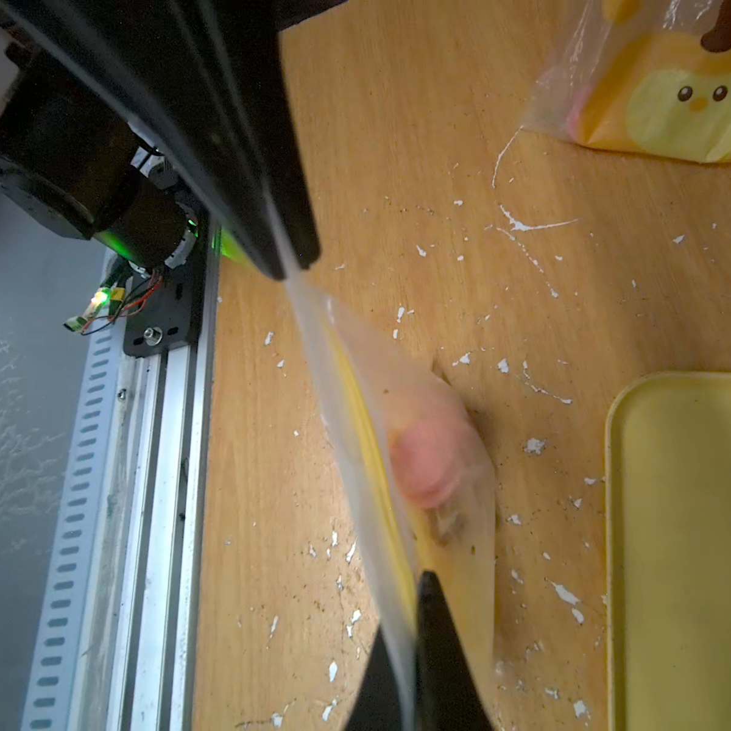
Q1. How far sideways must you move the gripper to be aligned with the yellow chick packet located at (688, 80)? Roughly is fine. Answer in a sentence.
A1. Measured left/right from the fingertips, the yellow chick packet located at (688, 80) sits 7 inches to the right.

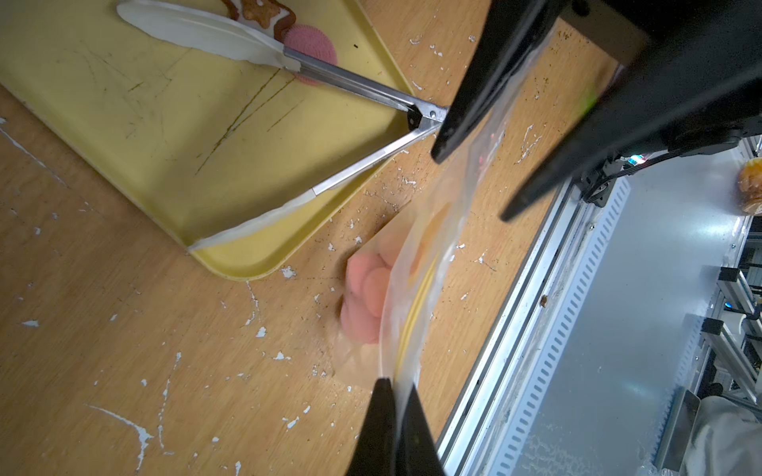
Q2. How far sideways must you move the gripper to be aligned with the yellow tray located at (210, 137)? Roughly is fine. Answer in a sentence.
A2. Measured left/right from the fingertips, the yellow tray located at (210, 137) sits 5 inches to the left.

